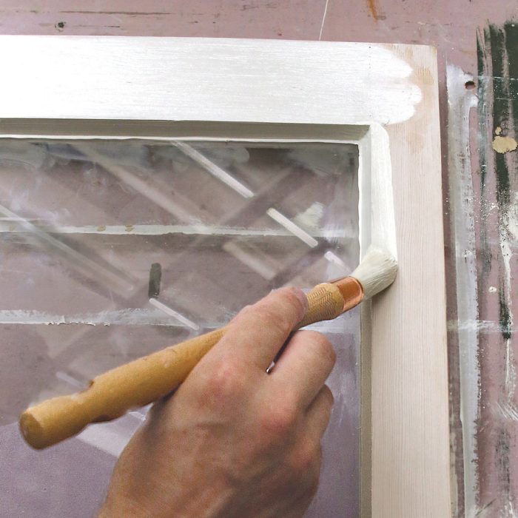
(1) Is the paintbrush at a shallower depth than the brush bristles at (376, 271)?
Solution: Yes.
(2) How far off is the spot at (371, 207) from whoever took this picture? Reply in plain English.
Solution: I'd say 51.6 cm.
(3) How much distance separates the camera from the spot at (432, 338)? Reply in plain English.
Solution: I'd estimate 49.0 cm.
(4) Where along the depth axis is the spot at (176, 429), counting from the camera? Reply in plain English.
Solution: I'd estimate 40.5 cm.
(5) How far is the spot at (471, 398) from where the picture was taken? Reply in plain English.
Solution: Roughly 53.5 cm.
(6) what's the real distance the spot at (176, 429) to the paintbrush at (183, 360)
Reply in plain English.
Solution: Approximately 3.6 cm.
